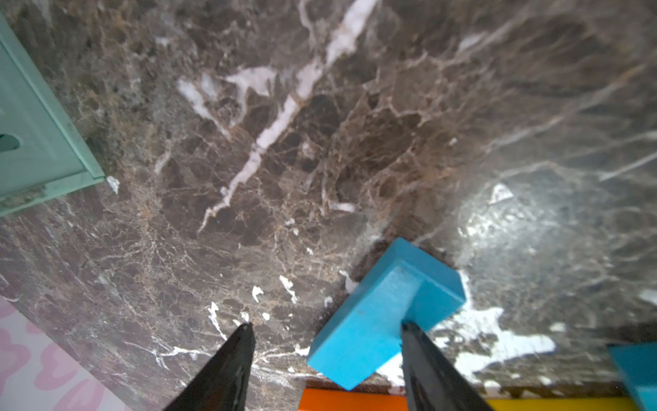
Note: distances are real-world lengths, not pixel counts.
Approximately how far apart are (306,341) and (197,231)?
0.091 metres

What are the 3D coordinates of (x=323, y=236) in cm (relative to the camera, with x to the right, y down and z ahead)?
(-0.1, 1.3, 10.6)

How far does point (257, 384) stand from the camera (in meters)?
0.195

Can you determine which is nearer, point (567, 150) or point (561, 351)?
point (567, 150)

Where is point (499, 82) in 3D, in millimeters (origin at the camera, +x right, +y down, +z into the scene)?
(49, -32, 65)

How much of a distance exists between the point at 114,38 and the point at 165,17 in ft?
0.096

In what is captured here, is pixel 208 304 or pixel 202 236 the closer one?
pixel 202 236

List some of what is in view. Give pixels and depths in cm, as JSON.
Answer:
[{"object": "slanted teal block", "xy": [384, 316], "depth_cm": 9.6}]

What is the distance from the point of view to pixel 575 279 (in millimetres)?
82

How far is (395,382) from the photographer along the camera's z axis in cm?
13.8

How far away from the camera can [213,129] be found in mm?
98

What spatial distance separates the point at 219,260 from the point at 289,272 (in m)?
0.045

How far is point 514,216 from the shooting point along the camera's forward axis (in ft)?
0.258

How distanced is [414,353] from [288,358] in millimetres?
111

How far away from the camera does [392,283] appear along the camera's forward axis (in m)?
0.087

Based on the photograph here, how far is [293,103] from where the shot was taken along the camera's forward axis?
8.4 centimetres

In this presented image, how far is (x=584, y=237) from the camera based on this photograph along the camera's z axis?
76mm

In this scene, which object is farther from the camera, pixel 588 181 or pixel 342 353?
pixel 342 353
